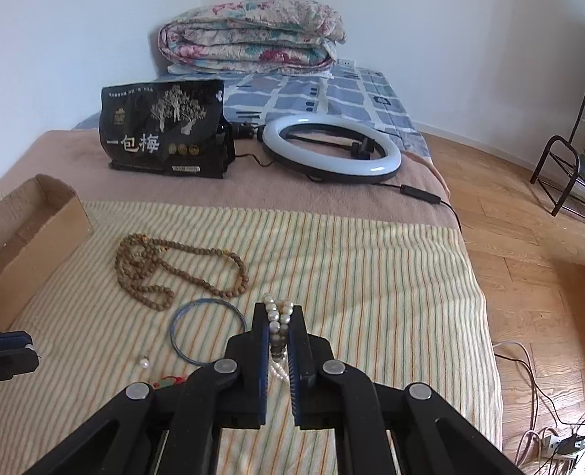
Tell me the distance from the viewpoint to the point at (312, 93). 81.7 cm.
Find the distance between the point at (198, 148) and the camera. 37.6 cm.
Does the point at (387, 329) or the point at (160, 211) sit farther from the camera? The point at (160, 211).
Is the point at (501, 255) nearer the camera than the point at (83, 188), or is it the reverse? The point at (83, 188).
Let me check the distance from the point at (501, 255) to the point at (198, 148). 101.3 cm.
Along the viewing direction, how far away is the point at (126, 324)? 23.1 cm.
